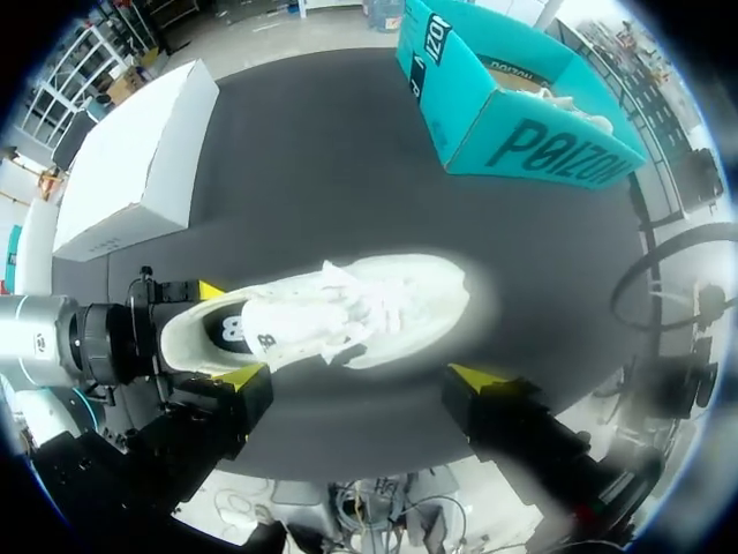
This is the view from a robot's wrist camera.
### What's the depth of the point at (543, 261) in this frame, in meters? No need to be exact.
About 0.28 meters.

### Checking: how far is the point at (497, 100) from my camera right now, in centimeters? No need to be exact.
About 14 centimeters.

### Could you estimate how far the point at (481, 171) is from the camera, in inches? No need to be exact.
About 11 inches.

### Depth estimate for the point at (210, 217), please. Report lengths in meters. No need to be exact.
About 0.27 meters.

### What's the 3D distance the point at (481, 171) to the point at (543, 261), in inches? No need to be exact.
About 6 inches.

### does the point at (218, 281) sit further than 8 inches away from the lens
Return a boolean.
True

